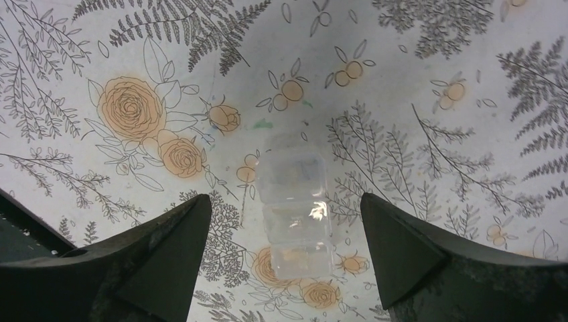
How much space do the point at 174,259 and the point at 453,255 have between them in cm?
8.9

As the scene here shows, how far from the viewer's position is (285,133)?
179 millimetres

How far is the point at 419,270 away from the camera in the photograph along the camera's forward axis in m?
0.08

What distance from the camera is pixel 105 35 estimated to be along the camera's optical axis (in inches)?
6.33

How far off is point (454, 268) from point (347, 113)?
12.0 cm

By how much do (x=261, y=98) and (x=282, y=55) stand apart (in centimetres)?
2.7

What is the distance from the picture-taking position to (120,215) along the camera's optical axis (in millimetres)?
204

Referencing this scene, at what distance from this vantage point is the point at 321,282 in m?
0.22

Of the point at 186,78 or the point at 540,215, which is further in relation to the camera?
the point at 540,215

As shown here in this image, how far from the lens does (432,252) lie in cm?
7.7

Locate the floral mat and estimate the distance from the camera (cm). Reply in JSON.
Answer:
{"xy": [134, 107], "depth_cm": 17.5}

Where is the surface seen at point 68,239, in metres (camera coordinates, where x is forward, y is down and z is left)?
(0.212, 0.056, 0.162)

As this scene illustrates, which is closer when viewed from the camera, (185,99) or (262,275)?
(185,99)

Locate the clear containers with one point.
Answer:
[295,221]

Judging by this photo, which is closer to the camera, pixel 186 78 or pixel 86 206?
pixel 186 78

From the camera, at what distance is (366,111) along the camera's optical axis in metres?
0.17

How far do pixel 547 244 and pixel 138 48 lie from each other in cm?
29.9

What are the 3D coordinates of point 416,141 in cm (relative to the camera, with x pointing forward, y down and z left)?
(17.9, -1.4, -8.1)

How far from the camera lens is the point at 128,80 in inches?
6.67
